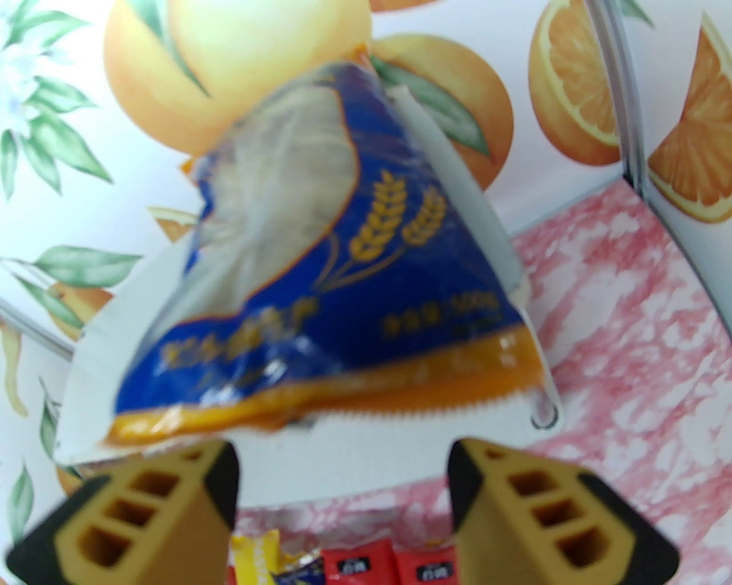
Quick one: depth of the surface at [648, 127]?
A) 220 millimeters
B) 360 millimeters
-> B
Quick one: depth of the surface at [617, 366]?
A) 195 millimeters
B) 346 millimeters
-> B
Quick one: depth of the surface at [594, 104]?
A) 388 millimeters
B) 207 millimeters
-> A
